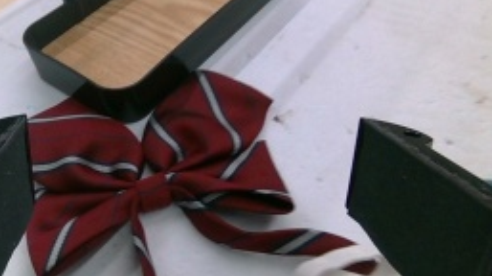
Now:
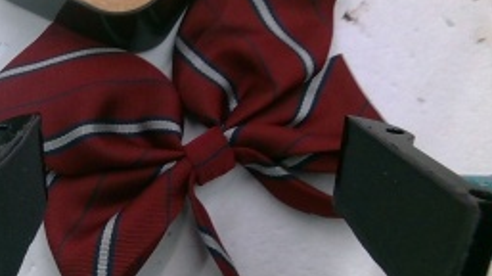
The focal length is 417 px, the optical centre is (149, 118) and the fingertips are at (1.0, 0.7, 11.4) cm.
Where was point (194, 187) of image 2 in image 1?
[138, 211]
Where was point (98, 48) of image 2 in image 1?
[95, 115]
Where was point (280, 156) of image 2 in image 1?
[201, 193]
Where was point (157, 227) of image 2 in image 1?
[103, 227]
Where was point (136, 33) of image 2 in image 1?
[124, 109]
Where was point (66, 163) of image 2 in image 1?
[51, 182]
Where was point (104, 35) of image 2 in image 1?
[100, 106]
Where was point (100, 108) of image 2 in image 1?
[84, 148]
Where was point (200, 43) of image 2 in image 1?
[164, 119]
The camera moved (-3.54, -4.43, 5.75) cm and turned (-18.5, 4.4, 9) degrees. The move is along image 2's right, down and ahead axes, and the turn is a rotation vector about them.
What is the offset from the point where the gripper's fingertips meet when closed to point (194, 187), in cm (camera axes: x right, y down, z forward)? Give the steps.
In image 1: (138, 211)
Lens distortion: small
Without the rotation = (138, 211) rotated by (18.5, -4.4, -9) degrees = (110, 78)
Shift in y = 78 - 187 = -109 px
Pixels from centre = 78 - 118 = -40 px
Depth = (focal length * move down - pixels from centre * move ahead) / shift = (417 * (-4.43) - (-40) * 5.75) / (-109) = (-1847.31 - (-230)) / (-109) = -1617.31 / (-109) = 14.8 cm
Right of the camera = (x - centre x) * depth / focal length = (194 - 149) * 14.8 / 417 = 1.6 cm
Down from the camera = (y - centre y) * depth / focal length = (187 - 118) * 14.8 / 417 = 2.4 cm
Offset = (right, down, depth) - fingertips = (1.6, 2.4, 14.8) - (1.0, 0.7, 11.4) = (0.6, 1.7, 3.4) cm
Would the fingertips close on that exact spot? no
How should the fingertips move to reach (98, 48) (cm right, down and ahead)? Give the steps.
In image 1: (95, 115)
Lens distortion: small
Without the rotation = (95, 115) rotated by (18.5, -4.4, -9) degrees = (47, -13)
Shift in y = -13 - 48 = -61 px
Pixels from centre = -13 - 118 = -131 px
Depth = (focal length * move down - pixels from centre * move ahead) / shift = (417 * (-4.43) - (-131) * 5.75) / (-61) = (-1847.31 - (-753.25)) / (-61) = -1094.06 / (-61) = 17.9 cm
Right of the camera = (x - centre x) * depth / focal length = (98 - 149) * 17.9 / 417 = -2.2 cm
Down from the camera = (y - centre y) * depth / focal length = (48 - 118) * 17.9 / 417 = -3.0 cm
Offset = (right, down, depth) - fingertips = (-2.2, -3.0, 17.9) - (1.0, 0.7, 11.4) = (-3.2, -3.7, 6.5) cm
Would the fingertips close on that exact spot? no
